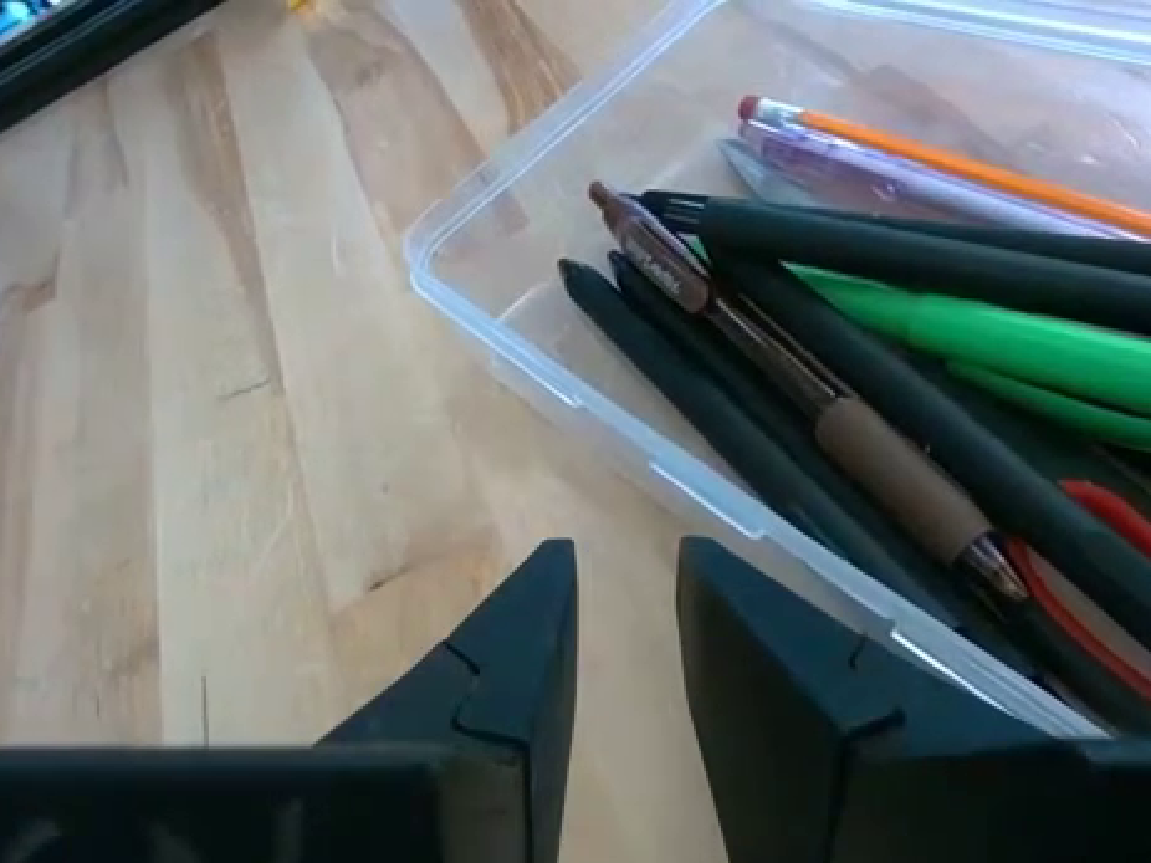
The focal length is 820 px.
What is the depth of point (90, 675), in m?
0.197
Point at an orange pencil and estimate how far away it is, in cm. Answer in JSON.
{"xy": [968, 170], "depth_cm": 18.1}
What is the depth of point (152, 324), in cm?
27.8
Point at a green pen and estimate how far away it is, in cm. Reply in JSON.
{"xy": [1067, 361], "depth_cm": 13.0}
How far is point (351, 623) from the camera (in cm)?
17.9
